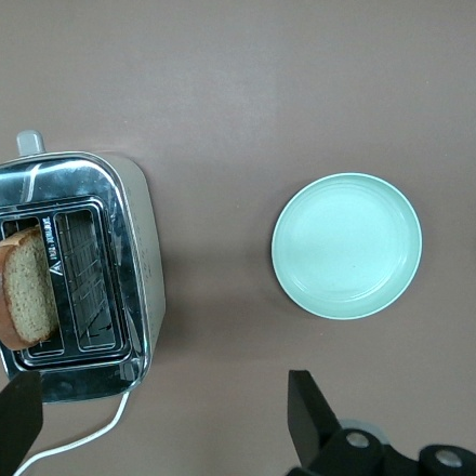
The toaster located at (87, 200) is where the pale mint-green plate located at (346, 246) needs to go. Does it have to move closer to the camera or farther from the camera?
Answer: Closer.
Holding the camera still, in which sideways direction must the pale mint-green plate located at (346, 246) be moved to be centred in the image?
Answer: Left.
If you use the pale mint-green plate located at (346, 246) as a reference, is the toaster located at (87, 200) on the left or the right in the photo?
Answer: Left.
